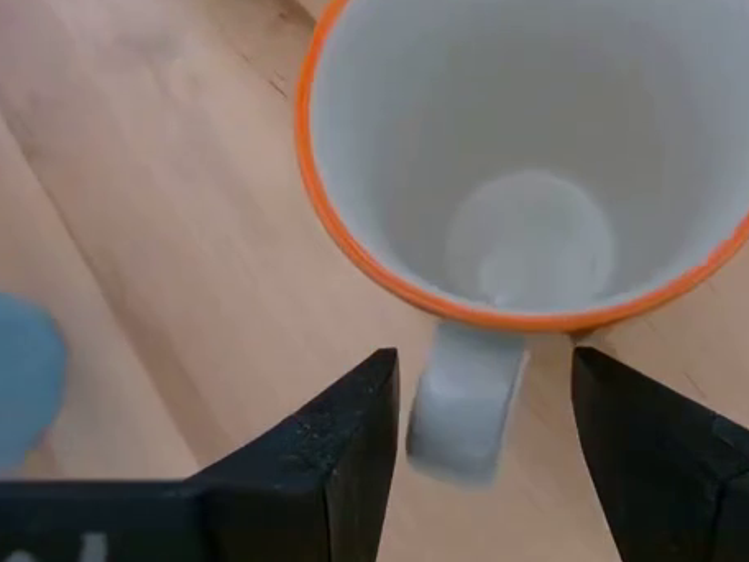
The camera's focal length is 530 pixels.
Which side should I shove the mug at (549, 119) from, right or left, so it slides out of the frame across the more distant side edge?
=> right
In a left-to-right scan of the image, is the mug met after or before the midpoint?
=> after
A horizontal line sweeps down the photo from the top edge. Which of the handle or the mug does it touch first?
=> the mug
